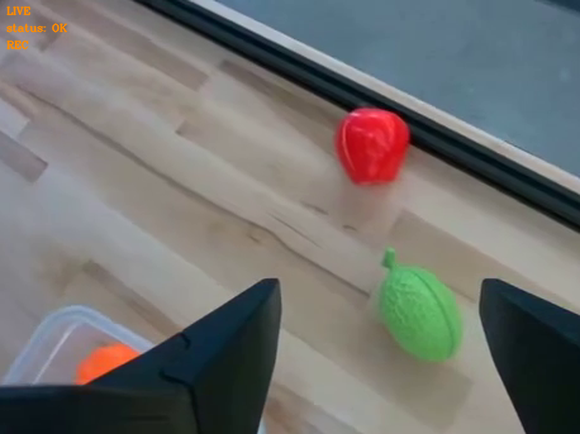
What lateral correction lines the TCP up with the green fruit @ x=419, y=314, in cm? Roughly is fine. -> 3 right
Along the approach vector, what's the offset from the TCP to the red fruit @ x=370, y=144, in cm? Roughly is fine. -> 22
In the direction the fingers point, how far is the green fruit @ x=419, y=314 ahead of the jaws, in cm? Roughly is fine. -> 14
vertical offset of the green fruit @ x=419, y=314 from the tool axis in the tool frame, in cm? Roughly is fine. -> 10 down
